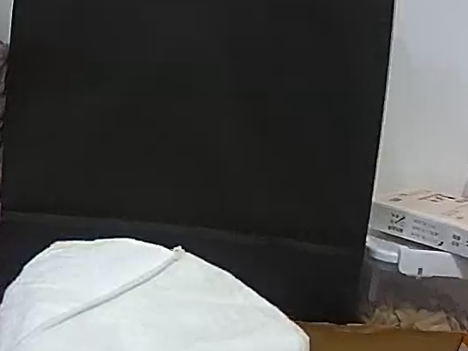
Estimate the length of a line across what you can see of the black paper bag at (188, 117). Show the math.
Physical size ≈ 24.8 cm
Endpoints: (7, 98), (379, 138)
Size in pixels = √((379 − 7)² + (138 − 98)²) = 374 px
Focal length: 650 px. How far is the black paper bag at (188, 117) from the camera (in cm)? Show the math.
Depth = focal length × physical size / size in pixels = 650 × 24.8 / 374 = 43.1 cm
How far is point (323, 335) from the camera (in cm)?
43.3
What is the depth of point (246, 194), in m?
0.43
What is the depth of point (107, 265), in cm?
15.4
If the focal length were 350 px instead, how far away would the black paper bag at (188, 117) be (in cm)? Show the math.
Depth = focal length × physical size / size in pixels = 350 × 24.8 / 374 = 23.2 cm
